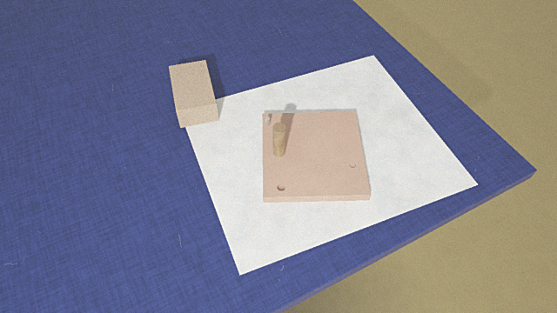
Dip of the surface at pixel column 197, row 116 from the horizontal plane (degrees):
90°
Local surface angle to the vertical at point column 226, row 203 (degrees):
90°
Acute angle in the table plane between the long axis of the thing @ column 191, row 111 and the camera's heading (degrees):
15°
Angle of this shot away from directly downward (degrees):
37°
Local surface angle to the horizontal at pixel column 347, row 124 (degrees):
0°
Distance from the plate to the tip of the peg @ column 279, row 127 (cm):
7.0 cm
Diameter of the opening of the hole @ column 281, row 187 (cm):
1.4 cm
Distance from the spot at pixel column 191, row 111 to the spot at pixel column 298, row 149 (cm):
21.6 cm
